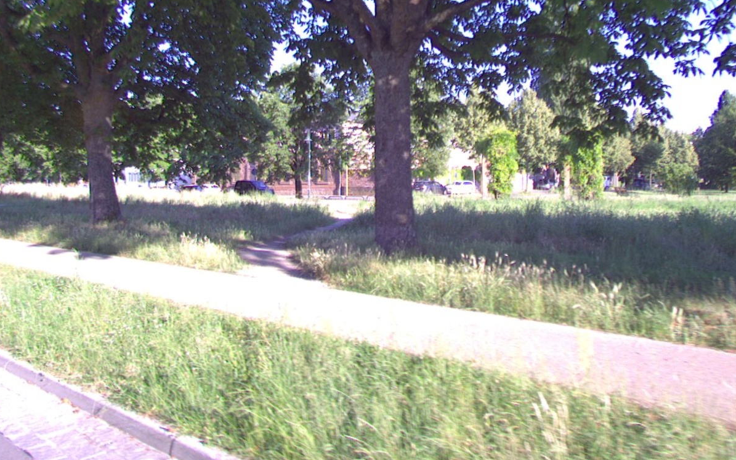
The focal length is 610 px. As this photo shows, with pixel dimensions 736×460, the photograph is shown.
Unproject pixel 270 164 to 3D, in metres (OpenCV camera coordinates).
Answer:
(-7.48, -4.84, 46.50)

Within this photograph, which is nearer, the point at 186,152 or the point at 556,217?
the point at 556,217

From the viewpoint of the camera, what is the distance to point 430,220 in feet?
34.3

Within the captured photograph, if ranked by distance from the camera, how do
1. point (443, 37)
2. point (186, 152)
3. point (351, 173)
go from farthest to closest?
point (351, 173)
point (186, 152)
point (443, 37)

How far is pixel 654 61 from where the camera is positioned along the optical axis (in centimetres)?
1057

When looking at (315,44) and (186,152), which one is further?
(186,152)

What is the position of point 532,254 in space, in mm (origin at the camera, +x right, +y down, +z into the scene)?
(2110, 302, 7956)

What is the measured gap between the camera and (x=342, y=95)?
48.2 ft

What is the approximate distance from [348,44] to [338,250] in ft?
15.3

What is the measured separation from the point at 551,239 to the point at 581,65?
4200mm

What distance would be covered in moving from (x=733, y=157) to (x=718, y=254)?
74544 millimetres

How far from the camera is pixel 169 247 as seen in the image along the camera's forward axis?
10523 millimetres

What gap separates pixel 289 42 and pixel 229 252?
5.40m

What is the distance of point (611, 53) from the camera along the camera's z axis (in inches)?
446

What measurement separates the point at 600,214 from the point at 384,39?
207 inches

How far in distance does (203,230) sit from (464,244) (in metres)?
5.71

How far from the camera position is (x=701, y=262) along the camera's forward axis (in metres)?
7.34

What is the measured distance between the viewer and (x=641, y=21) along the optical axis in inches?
449

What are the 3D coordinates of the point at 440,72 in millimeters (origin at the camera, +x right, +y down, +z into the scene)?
(1676, -3572, 14095)

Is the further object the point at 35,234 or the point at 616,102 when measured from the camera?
the point at 35,234

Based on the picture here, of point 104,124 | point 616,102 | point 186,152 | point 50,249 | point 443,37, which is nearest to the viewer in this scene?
point 50,249

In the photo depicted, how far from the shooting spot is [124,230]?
1207cm

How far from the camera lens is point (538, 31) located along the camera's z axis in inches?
497
